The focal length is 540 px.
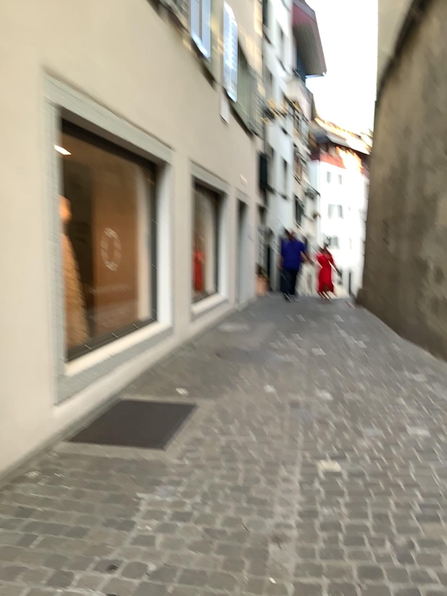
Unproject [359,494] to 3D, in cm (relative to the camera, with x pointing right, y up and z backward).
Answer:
(68, -98, -270)

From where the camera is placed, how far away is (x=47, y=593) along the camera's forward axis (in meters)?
1.94

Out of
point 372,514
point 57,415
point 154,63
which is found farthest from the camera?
point 154,63

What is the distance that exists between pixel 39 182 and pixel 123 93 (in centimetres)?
138

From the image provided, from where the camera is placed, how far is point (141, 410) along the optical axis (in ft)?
13.0

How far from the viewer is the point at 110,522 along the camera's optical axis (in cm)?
242

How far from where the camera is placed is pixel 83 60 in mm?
3432

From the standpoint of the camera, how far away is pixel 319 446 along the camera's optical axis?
10.9ft

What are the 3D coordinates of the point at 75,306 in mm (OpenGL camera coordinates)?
(-940, -55, -3433)

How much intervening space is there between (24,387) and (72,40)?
2128mm

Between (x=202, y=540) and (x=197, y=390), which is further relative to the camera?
(x=197, y=390)

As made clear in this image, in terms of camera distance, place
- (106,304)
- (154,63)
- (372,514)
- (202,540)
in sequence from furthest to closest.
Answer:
(154,63) → (106,304) → (372,514) → (202,540)

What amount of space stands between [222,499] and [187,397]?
1614 mm

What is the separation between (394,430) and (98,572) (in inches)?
87.1

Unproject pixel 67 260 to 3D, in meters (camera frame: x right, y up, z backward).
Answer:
(-0.95, 0.23, -3.30)

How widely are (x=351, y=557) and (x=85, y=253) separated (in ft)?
7.76

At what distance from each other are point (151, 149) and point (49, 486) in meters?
2.80

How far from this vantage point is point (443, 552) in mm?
2190

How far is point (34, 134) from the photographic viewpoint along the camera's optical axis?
2944mm

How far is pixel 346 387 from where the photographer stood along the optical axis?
436cm

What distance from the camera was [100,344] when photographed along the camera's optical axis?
416cm

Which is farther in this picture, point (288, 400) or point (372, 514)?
point (288, 400)
